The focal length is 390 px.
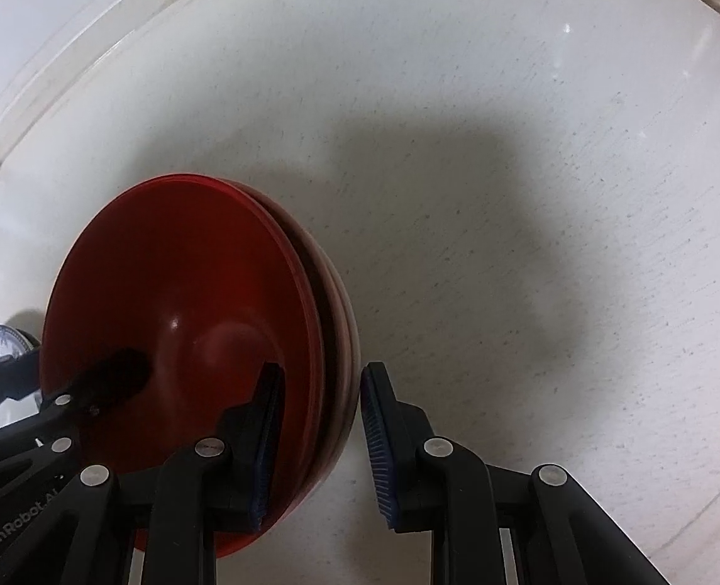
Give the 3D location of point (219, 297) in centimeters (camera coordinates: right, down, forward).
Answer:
(-5.4, 0.2, 14.1)

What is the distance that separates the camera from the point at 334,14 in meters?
0.216

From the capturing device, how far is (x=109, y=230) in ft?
0.376

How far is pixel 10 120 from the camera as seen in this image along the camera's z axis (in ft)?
0.881

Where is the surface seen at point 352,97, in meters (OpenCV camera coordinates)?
(-0.002, -0.107, 0.193)

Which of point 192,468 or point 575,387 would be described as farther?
point 575,387

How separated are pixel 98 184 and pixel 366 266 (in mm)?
212

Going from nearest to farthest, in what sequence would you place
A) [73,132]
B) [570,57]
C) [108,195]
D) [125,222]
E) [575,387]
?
[125,222], [575,387], [570,57], [108,195], [73,132]

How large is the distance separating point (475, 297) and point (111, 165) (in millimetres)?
257

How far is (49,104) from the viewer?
28.8 cm

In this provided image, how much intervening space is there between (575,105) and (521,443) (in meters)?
0.166

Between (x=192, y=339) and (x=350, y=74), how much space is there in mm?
167

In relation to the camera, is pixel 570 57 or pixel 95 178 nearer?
pixel 570 57

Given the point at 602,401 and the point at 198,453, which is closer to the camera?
the point at 198,453

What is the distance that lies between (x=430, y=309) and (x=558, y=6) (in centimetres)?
22.5

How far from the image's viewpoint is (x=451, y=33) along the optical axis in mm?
192

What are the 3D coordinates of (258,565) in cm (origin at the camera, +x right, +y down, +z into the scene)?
(-4.4, 12.9, 14.4)

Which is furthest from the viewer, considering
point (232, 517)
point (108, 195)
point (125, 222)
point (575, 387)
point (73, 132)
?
point (73, 132)

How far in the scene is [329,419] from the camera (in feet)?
0.293

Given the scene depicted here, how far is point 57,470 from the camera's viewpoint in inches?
2.75

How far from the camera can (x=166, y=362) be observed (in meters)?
0.145

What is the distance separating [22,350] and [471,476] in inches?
10.43

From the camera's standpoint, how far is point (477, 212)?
0.537ft
